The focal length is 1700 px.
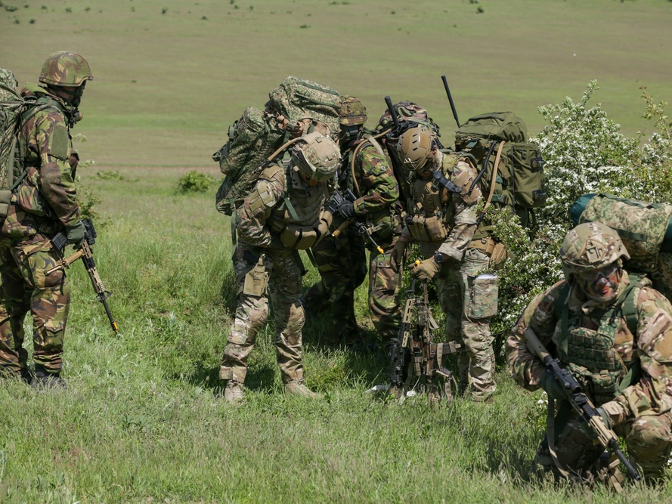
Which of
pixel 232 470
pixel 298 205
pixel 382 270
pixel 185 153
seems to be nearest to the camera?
pixel 232 470

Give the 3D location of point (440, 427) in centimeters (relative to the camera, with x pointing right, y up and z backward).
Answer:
(79, -133, -1293)

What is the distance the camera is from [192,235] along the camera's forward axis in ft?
85.6

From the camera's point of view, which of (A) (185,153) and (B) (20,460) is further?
(A) (185,153)

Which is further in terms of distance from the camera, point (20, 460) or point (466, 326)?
point (466, 326)

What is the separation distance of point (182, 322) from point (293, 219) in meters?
4.74

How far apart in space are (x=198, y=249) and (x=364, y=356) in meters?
6.21

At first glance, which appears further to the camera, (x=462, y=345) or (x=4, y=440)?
(x=462, y=345)

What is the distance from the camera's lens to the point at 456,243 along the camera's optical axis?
47.3 feet

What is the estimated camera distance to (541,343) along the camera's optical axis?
10.6 metres

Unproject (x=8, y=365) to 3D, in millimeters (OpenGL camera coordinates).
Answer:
(-2796, -969, -14560)

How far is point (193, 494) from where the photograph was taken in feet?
34.4

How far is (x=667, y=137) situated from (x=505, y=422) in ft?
11.0

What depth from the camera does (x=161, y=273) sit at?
20594mm

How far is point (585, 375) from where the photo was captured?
33.1 feet

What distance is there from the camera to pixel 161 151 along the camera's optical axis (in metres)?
68.4

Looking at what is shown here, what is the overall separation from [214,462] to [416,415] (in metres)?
2.81

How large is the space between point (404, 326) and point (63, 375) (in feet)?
10.2

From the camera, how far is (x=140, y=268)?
2077 cm

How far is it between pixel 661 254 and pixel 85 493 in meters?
3.75

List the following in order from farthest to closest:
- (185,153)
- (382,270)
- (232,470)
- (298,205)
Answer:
(185,153), (382,270), (298,205), (232,470)

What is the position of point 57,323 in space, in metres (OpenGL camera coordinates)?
(-2.26, -0.58, -13.87)

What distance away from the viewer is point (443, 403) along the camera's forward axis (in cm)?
1386
